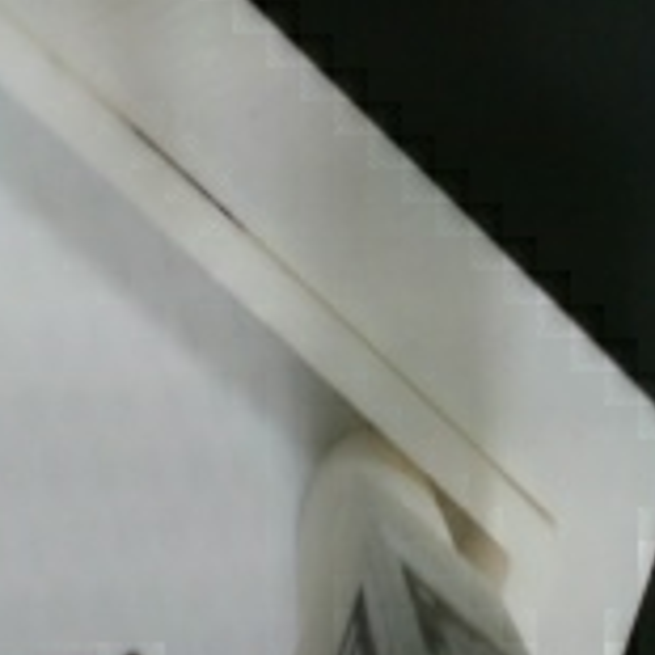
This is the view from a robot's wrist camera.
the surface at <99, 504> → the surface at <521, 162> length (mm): 103
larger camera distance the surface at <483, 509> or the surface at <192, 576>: surface at <192, 576>
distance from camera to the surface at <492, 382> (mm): 124
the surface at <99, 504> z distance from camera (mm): 150
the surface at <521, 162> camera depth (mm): 149
